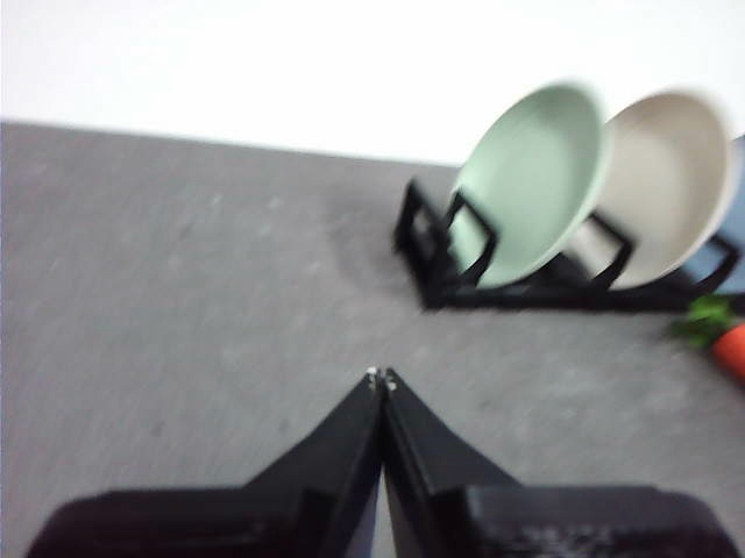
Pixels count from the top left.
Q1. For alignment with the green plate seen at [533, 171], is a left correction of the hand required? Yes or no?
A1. No.

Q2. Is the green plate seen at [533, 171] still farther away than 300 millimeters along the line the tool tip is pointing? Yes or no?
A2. Yes.

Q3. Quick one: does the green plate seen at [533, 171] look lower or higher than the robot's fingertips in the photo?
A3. Higher.

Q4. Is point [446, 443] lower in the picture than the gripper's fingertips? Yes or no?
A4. Yes.

